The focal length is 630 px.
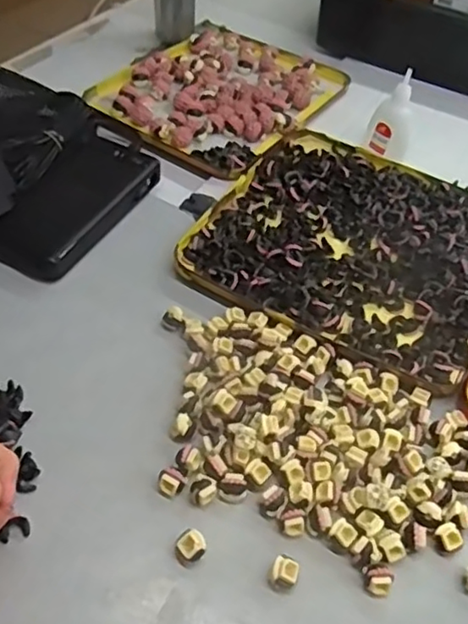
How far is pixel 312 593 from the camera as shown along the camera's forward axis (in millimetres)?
349

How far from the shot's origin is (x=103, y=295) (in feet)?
1.591

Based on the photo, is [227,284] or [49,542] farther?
[227,284]

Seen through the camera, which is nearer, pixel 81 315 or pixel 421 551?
pixel 421 551

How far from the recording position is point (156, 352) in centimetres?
45.0

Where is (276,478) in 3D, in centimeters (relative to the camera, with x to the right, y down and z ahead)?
(2.6, 10.2, 38.7)

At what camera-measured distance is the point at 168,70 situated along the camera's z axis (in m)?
0.692

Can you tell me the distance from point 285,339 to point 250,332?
0.026 m

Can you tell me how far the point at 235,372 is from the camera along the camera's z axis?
0.429 m

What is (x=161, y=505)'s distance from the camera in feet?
1.234

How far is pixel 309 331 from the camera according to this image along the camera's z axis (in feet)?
1.513

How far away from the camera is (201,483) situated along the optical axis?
37.4 centimetres

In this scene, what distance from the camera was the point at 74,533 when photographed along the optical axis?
363mm

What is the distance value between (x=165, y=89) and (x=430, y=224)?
0.320 meters

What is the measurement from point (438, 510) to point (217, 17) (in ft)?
2.265

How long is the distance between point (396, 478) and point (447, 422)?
0.195 feet

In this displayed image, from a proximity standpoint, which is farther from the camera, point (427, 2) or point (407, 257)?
point (427, 2)

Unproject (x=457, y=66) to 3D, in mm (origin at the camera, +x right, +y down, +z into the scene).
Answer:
(256, -281, 703)

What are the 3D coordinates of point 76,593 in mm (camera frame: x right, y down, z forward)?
(-84, 150, 344)

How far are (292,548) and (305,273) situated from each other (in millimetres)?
212

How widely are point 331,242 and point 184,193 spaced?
146 millimetres

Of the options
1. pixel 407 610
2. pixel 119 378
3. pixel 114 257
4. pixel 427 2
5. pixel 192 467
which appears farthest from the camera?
pixel 427 2

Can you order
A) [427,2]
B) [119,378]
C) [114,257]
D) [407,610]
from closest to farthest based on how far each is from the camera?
[407,610] → [119,378] → [114,257] → [427,2]
